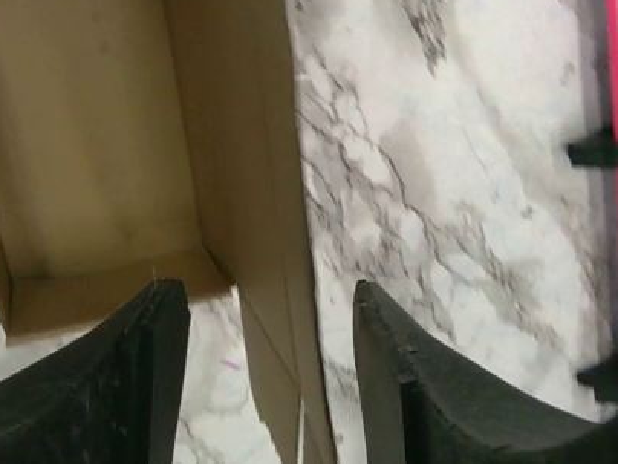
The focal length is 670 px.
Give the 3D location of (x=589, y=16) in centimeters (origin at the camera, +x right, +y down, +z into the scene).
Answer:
(15.1, -11.6, 35.5)

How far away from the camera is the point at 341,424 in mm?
379

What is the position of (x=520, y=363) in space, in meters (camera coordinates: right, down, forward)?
(0.128, 0.080, 0.410)

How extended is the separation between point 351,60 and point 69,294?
0.17m

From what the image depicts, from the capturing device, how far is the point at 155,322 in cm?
11.6

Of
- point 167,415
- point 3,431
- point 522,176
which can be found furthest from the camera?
point 522,176

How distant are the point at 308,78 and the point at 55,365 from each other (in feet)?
0.79

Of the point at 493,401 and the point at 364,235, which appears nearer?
the point at 493,401

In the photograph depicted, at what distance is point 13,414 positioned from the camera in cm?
7.3

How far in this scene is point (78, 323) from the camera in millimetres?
258

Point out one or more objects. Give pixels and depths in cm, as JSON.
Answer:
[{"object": "paper box", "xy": [52, 66], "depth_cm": 27.2}]

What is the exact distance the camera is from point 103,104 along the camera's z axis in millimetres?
283

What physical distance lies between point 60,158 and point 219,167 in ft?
0.26

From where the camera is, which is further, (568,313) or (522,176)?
(568,313)

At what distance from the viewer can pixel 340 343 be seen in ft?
1.18

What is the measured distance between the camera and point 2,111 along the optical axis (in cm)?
27.0

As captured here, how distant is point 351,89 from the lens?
321 millimetres

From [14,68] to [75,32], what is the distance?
0.03 meters
